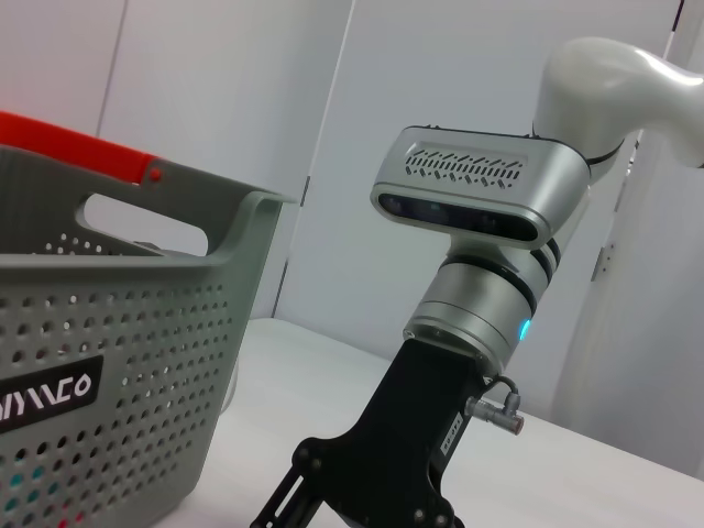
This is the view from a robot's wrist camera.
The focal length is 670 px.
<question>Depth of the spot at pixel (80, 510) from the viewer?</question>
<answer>~29.9cm</answer>
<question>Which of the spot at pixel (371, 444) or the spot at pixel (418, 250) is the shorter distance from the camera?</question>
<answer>the spot at pixel (371, 444)</answer>
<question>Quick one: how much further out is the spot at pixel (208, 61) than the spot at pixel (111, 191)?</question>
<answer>~19.8cm</answer>
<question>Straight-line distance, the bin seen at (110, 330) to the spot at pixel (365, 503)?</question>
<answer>~13.2cm</answer>
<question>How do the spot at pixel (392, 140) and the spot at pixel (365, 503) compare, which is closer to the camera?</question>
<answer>the spot at pixel (365, 503)</answer>
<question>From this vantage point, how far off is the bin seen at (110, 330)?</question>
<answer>~28.0cm</answer>
